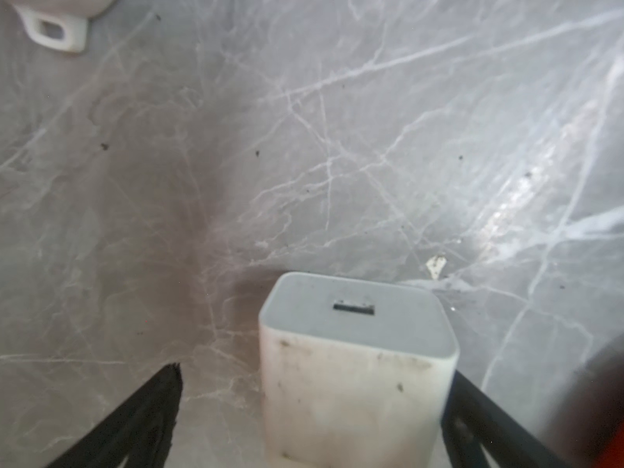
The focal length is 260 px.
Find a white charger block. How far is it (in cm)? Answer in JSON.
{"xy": [359, 346], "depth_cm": 6.6}
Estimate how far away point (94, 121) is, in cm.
9.6
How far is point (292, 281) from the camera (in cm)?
9.2
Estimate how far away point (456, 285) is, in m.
0.088
